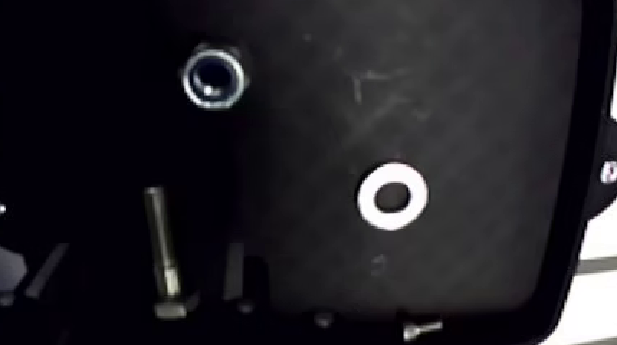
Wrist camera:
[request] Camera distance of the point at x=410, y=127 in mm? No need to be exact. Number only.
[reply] 175
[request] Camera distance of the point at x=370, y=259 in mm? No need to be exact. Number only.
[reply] 196
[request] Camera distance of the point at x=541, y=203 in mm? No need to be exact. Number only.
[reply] 191
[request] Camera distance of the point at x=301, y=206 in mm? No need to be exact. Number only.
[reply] 184
